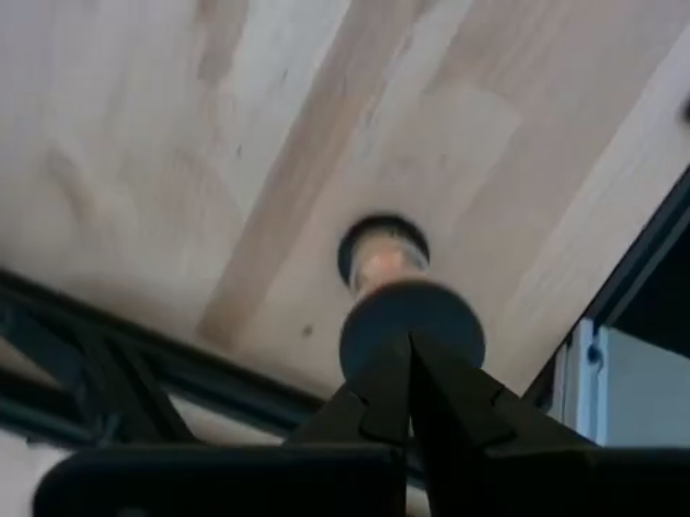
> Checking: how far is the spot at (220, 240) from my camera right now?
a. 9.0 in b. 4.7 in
a
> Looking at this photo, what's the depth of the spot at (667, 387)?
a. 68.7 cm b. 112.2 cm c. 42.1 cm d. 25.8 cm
d
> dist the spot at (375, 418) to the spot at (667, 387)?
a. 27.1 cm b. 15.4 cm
a
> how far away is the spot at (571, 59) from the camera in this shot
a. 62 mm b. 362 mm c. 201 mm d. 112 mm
c
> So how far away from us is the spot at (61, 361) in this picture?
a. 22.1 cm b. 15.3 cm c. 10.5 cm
a
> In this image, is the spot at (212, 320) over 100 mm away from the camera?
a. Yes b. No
a
